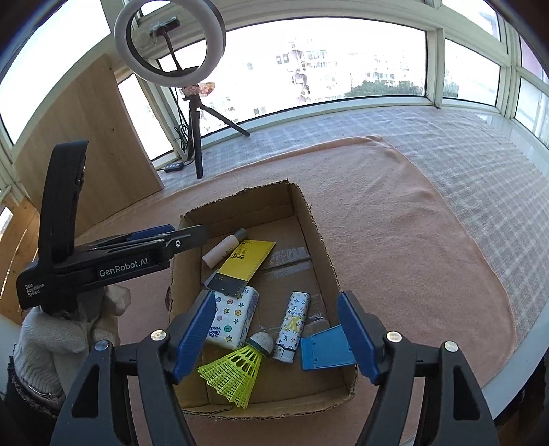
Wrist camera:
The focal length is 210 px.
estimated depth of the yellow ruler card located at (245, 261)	0.267 meters
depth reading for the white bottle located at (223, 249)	0.280 meters
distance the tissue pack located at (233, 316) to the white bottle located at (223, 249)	0.099 meters
